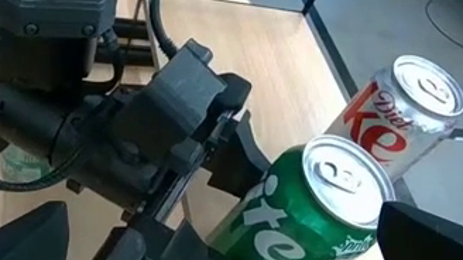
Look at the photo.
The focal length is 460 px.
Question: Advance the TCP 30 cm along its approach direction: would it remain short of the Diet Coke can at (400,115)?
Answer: No.

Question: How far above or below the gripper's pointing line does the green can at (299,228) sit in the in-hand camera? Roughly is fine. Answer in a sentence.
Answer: It's 6 cm down.

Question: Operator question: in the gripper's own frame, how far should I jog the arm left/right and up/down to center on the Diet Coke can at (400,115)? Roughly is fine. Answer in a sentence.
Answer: Go 12 cm right and 3 cm down.

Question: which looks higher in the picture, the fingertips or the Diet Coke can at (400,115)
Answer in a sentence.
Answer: The Diet Coke can at (400,115) is higher in the picture.

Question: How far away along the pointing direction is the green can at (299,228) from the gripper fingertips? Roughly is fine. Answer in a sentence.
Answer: It's 10 cm.

